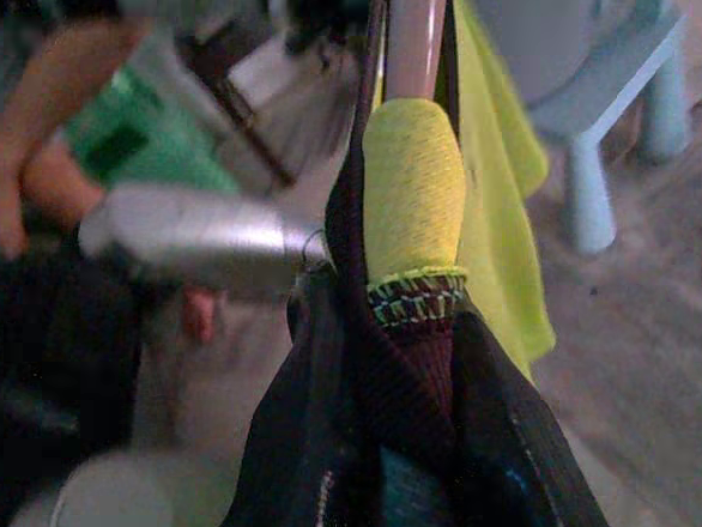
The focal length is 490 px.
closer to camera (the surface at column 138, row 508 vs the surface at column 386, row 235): the surface at column 386, row 235
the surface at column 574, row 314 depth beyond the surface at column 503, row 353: 81.6 centimeters
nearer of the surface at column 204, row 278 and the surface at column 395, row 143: the surface at column 395, row 143
